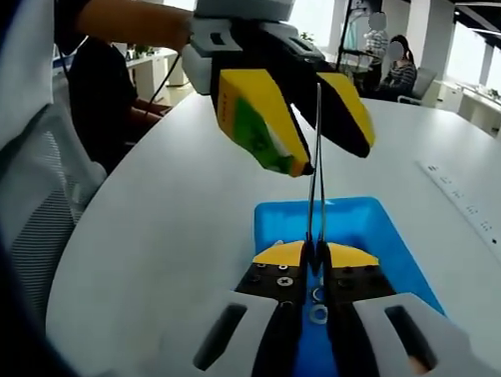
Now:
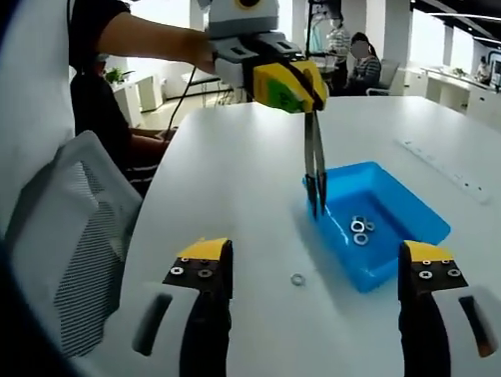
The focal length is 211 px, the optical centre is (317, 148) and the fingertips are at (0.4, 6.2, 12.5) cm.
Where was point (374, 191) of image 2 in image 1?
[365, 238]
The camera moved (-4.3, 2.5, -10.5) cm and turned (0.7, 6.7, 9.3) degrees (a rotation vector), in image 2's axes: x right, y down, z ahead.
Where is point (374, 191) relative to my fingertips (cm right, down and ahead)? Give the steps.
In image 1: (365, 238)
Lens distortion: too large to triangulate
Estimated depth: about 31.8 cm
Right of the camera: about 8.9 cm
Down from the camera: about 6.7 cm
Offset = (right, down, depth) - fingertips = (8.9, 6.7, 31.8) - (0.4, 6.2, 12.5) = (8.5, 0.5, 19.3) cm
Between the fingers? no
